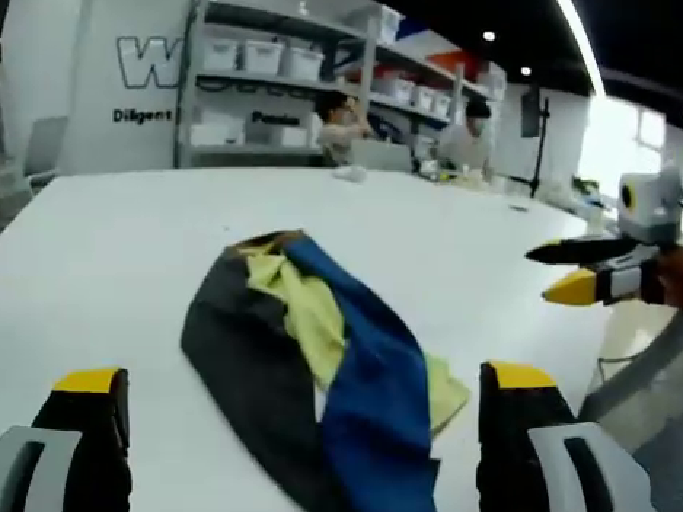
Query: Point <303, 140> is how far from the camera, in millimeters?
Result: 2454 mm.
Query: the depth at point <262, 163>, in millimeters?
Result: 2617 mm.
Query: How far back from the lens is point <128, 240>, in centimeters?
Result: 43.0 cm.
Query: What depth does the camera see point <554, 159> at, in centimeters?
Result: 419.2 cm.
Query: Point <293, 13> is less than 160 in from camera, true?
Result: Yes.
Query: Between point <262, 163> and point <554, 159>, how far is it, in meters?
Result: 4.717 m.
